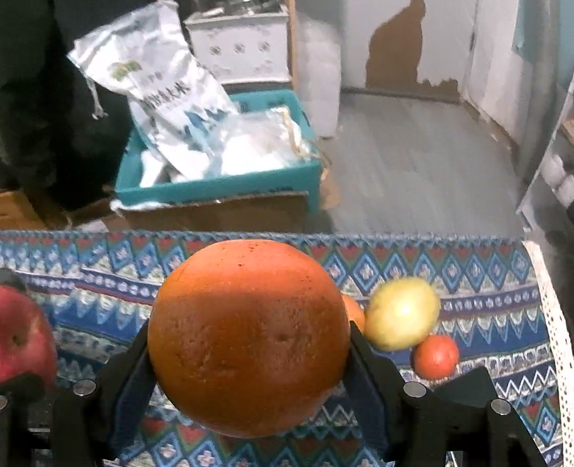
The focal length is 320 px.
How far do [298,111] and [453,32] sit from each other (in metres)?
1.291

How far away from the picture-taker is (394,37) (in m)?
1.285

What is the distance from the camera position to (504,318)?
0.308 m

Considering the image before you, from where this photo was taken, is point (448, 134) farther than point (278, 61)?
Yes

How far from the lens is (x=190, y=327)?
0.269 ft

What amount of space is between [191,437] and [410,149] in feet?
4.003

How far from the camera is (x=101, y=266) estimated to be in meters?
0.333

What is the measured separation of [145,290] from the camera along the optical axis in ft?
1.089

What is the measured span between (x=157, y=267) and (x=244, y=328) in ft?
0.996

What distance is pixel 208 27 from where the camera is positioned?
1.855ft

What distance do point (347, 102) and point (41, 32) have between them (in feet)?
4.323

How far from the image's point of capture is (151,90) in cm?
48.5

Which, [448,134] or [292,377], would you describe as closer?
[292,377]

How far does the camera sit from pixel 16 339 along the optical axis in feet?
0.366

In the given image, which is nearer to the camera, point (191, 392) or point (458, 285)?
point (191, 392)

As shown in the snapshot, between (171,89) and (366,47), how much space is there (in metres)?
1.196

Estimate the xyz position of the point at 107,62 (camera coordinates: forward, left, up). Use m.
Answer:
(0.414, 0.289, 0.292)

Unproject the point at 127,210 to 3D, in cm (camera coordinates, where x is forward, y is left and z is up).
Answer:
(50.4, 27.5, 4.3)

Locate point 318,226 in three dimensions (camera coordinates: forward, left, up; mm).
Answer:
(907, -90, 21)

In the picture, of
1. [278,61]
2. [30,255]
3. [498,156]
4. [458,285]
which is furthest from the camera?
[498,156]

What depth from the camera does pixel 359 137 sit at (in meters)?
1.219

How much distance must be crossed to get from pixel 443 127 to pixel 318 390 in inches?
60.54

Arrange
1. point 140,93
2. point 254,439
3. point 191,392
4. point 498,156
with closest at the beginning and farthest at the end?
point 191,392 < point 254,439 < point 140,93 < point 498,156
